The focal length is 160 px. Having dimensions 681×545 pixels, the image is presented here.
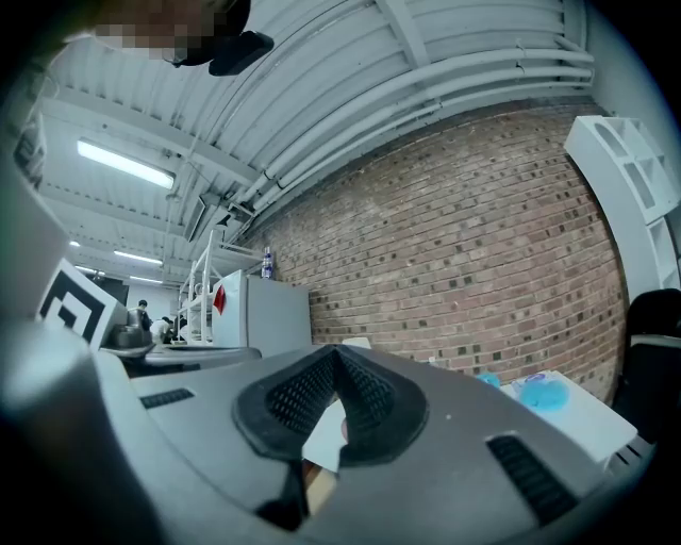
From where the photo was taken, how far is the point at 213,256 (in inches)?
52.55

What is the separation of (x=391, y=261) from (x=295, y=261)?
0.880 metres

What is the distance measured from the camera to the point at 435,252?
82.1cm

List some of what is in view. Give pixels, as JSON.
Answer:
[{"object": "desk", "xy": [580, 420]}]

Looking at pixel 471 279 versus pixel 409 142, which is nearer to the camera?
pixel 471 279

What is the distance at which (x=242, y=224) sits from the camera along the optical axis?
202.8 centimetres

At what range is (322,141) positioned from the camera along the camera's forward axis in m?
1.251

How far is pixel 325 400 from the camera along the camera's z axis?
0.088 metres

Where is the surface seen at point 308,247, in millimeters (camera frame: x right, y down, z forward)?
(-258, -181, 1408)

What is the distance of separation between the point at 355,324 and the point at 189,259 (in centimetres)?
395.6

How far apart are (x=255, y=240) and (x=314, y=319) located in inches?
57.69

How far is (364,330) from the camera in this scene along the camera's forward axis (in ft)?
3.198

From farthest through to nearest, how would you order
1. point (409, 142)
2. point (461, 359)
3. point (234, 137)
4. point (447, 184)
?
point (234, 137)
point (409, 142)
point (447, 184)
point (461, 359)

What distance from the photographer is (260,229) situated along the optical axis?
79.90 inches

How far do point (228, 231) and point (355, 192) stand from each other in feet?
6.591

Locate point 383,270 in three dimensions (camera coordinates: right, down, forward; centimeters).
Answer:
(28.6, 1.7, 98.0)

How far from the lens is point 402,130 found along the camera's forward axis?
1.065m

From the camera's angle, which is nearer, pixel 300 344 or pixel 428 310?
pixel 428 310
